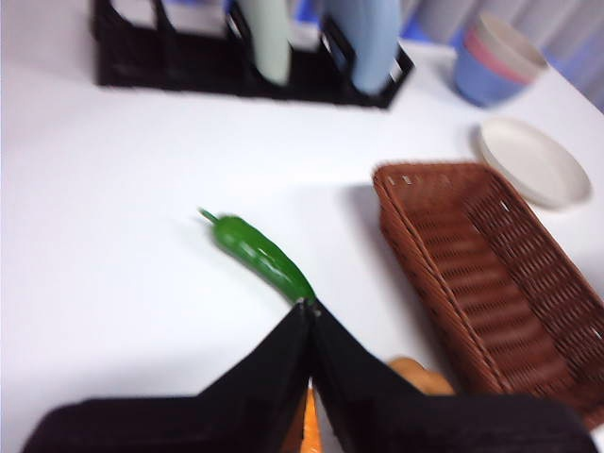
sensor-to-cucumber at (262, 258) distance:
369 mm
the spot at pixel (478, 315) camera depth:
418 mm
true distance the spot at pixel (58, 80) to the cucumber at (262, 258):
303 mm
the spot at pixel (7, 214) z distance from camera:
345 mm
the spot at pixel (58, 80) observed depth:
457 mm
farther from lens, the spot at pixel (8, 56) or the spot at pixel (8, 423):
The spot at pixel (8, 56)
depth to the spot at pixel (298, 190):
479 mm
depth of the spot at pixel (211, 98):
528 mm
